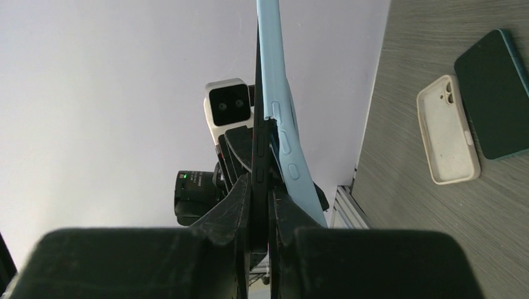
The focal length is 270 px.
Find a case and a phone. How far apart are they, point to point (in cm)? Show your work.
Case: at (445, 132), depth ≈ 38.8 cm
Phone: at (491, 73), depth ≈ 31.6 cm
Offset across the image ≈ 6.6 cm
Depth offset = 38.8 − 31.6 = 7.2 cm
Distance = √(offset across the image² + depth offset²) = √(6.6² + 7.2²) = 9.8 cm
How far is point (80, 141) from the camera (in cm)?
64.0
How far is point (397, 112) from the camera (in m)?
0.510
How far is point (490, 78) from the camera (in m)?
0.316
